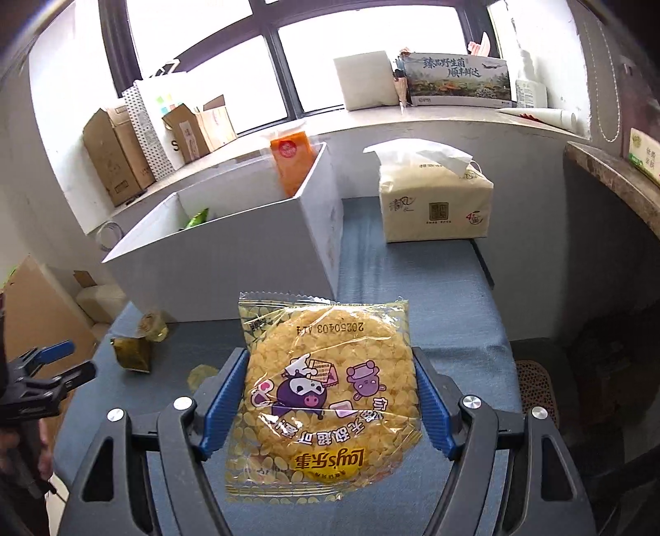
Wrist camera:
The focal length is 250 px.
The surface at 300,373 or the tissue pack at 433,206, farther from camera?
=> tissue pack at 433,206
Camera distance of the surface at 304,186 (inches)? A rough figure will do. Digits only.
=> 7
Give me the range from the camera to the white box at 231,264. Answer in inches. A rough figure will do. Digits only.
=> 9
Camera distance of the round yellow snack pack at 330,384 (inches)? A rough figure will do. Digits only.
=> 4
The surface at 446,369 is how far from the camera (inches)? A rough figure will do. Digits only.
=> 7
